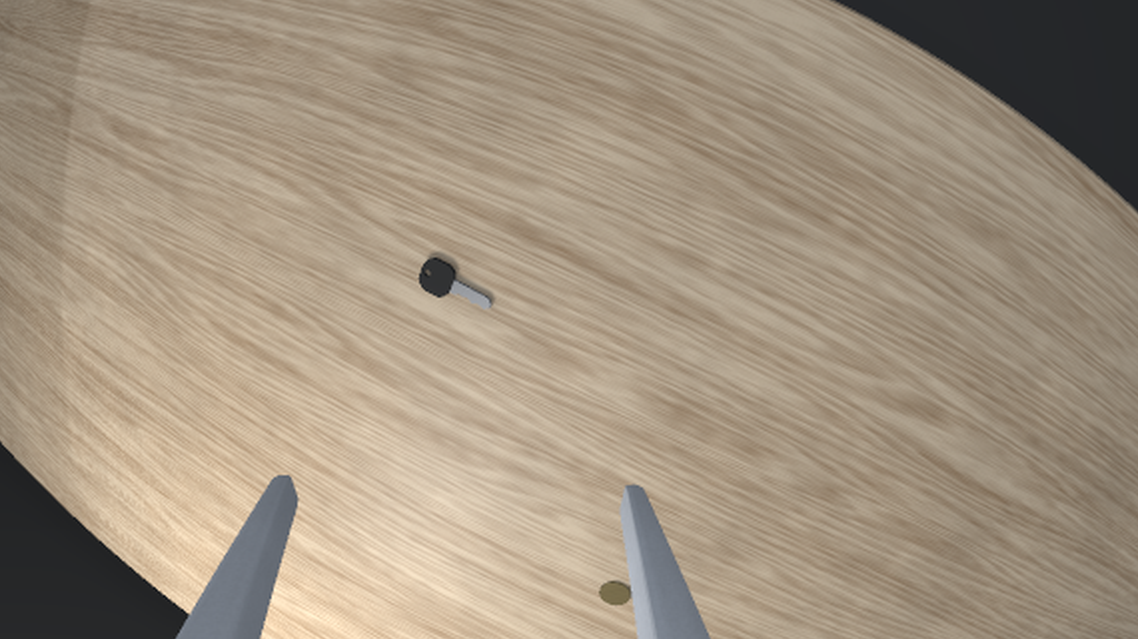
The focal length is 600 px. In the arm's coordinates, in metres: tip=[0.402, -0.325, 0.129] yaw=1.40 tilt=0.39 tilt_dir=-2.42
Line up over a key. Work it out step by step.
Key: at (448, 282)
Where the gripper would land: (599, 284)
Offset right in the picture ≈ -0.082 m
Offset up in the picture ≈ -0.007 m
Picture right, in the arm's axes = (cos(yaw), sin(yaw)) = (cos(1.40), sin(1.40)) = (0.170, 0.985)
Picture up, in the arm's axes = (-sin(yaw), cos(yaw)) = (-0.985, 0.170)
Move = offset right × picture right + offset up × picture up = -0.082 × (0.170, 0.985) + (-0.007) × (-0.985, 0.170) = (-0.007, -0.082) m
Target = tip + move = (0.402, -0.325) + (-0.007, -0.082) = (0.395, -0.407) m
Distance to move = √((-0.007)² + (-0.082)²) = 0.082 m
Lined up before moving (within 0.02 m)? 0.082 ≥ 0.02, so no
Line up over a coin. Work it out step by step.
Coin: at (615, 594)
Where the gripper would land: (599, 284)
Offset right in the picture ≈ 0.029 m
Offset up in the picture ≈ -0.203 m
Picture right, in the arm's axes = (cos(yaw), sin(yaw)) = (cos(1.40), sin(1.40)) = (0.170, 0.985)
Picture up, in the arm's axes = (-sin(yaw), cos(yaw)) = (-0.985, 0.170)
Move = offset right × picture right + offset up × picture up = 0.029 × (0.170, 0.985) + (-0.203) × (-0.985, 0.170) = (0.205, -0.006) m
Target = tip + move = (0.402, -0.325) + (0.205, -0.006) = (0.607, -0.331) m
Distance to move = √(0.205² + (-0.006)²) = 0.205 m
Lined up before moving (within 0.02 m)? 0.205 ≥ 0.02, so no
